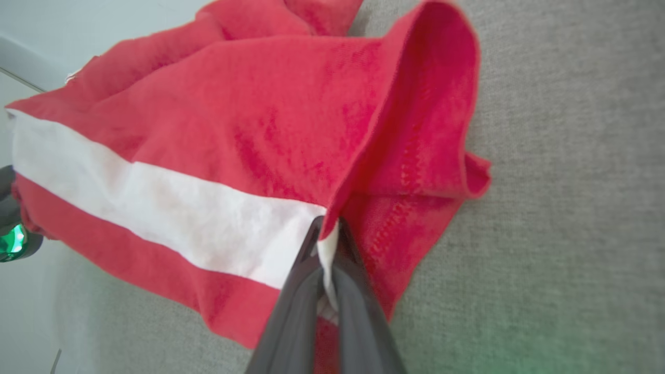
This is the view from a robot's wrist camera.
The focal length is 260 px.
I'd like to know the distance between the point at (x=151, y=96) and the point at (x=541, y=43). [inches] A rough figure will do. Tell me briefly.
That's roughly 6 inches.

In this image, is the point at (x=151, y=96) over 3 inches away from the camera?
Yes.

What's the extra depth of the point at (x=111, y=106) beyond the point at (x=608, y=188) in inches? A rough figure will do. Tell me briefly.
Just about 3 inches.

